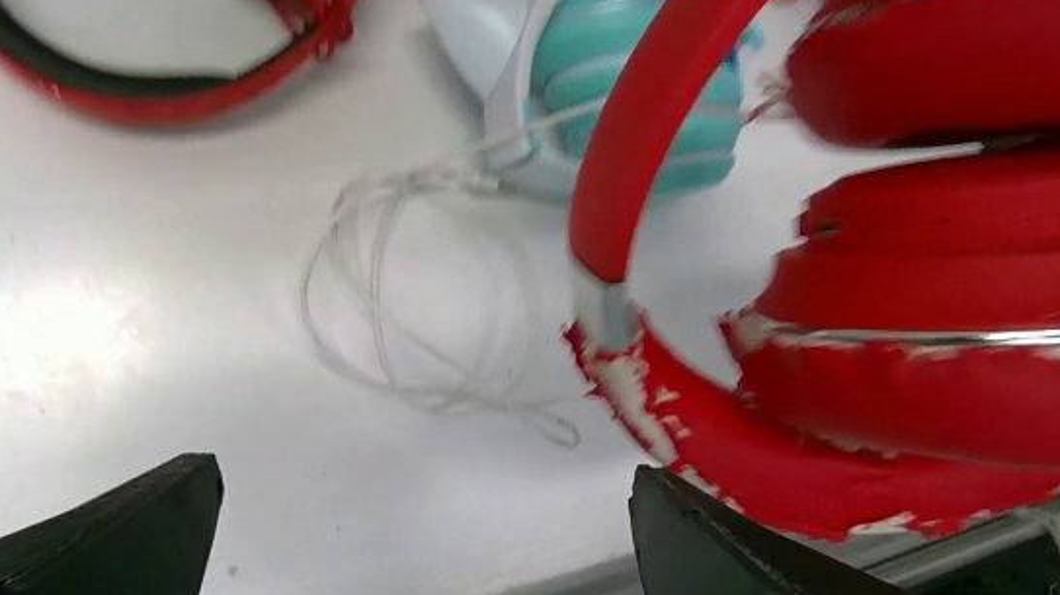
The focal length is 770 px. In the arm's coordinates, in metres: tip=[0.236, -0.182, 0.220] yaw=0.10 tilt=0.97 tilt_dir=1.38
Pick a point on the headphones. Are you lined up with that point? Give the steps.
Headphones: pixel (920, 326)
Spot straight below the gripper: (259, 437)
Offset right in the image ≈ 0.069 m
Offset up in the image ≈ 0.028 m
Image right, in the arm's axes = (cos(yaw), sin(yaw)) = (cos(0.10), sin(0.10)) = (0.995, 0.100)
Image up, in the arm's axes = (-sin(yaw), cos(yaw)) = (-0.100, 0.995)
Move = offset right × image right + offset up × image up = 0.069 × (0.995, 0.100) + 0.028 × (-0.100, 0.995) = (0.066, 0.035) m
Goal = tip + move = (0.236, -0.182) + (0.066, 0.035) = (0.302, -0.147) m
Length of the move = √(0.066² + 0.035²) = 0.075 m
Lined up (within 0.02 m)? 0.075 ≥ 0.02, so no
